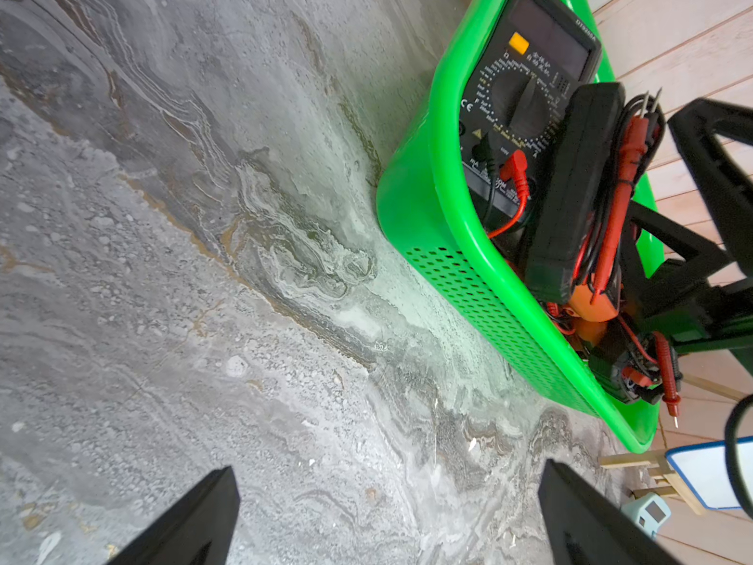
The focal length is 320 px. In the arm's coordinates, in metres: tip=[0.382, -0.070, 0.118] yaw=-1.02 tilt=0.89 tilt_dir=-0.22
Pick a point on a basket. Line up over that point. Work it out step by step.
Basket: at (430, 224)
Where the gripper would land: (262, 416)
Offset right in the picture ≈ 0.066 m
Offset up in the picture ≈ 0.097 m
Picture right, in the arm's axes = (cos(yaw), sin(yaw)) = (cos(-1.02), sin(-1.02)) = (0.523, -0.852)
Picture up, in the arm's axes = (-sin(yaw), cos(yaw)) = (0.852, 0.523)
Move = offset right × picture right + offset up × picture up = 0.066 × (0.523, -0.852) + 0.097 × (0.852, 0.523) = (0.117, -0.006) m
New position = tip + move = (0.382, -0.070) + (0.117, -0.006) = (0.499, -0.076) m
Length of the move = √(0.117² + (-0.006)²) = 0.117 m
Lined up before the move (within 0.02 m)? 0.117 ≥ 0.02, so no
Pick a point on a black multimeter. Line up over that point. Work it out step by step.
Black multimeter: at (542, 52)
Where the gripper would land: (262, 416)
Offset right in the picture ≈ 0.140 m
Offset up in the picture ≈ 0.214 m
Picture right, in the arm's axes = (cos(yaw), sin(yaw)) = (cos(-1.02), sin(-1.02)) = (0.523, -0.852)
Picture up, in the arm's axes = (-sin(yaw), cos(yaw)) = (0.852, 0.523)
Move = offset right × picture right + offset up × picture up = 0.140 × (0.523, -0.852) + 0.214 × (0.852, 0.523) = (0.256, -0.007) m
New position = tip + move = (0.382, -0.070) + (0.256, -0.007) = (0.638, -0.077) m
Length of the move = √(0.256² + (-0.007)²) = 0.256 m
Lined up before the move (within 0.02 m)? 0.256 ≥ 0.02, so no
